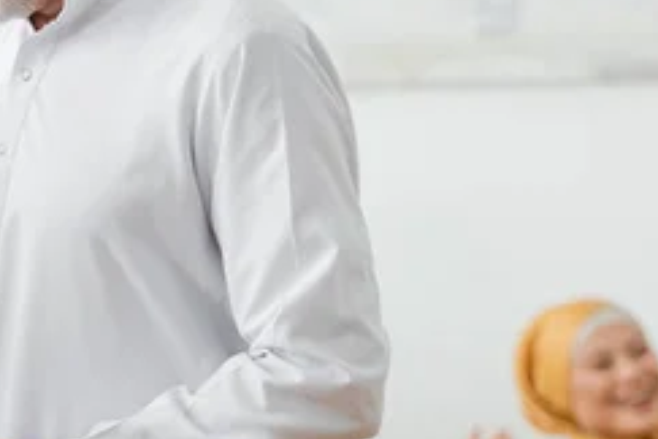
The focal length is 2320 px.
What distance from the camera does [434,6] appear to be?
4.21 meters

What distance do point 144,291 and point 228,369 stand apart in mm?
128

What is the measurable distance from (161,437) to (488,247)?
2.33m

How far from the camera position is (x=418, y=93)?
424cm

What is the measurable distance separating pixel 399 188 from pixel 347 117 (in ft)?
7.05

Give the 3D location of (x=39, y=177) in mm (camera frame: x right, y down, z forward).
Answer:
(-262, -38, 2086)

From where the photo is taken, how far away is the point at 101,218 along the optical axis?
204 centimetres

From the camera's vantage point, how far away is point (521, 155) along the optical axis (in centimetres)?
422

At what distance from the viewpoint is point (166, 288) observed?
2.06 metres

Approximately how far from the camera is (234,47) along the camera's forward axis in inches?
79.6

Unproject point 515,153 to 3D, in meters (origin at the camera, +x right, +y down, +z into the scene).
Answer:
(0.34, -0.12, 4.22)

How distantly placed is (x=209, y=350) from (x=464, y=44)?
220cm

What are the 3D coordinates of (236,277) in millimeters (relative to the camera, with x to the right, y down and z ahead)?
(-80, 50, 2008)

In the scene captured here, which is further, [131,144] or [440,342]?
[440,342]

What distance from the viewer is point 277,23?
205 centimetres

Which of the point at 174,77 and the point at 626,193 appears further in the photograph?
the point at 626,193

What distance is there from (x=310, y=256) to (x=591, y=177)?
2.29 meters

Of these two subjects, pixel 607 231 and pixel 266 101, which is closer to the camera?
pixel 266 101

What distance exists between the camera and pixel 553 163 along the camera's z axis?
4214mm

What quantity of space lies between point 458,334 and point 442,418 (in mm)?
157

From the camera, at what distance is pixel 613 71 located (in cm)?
418
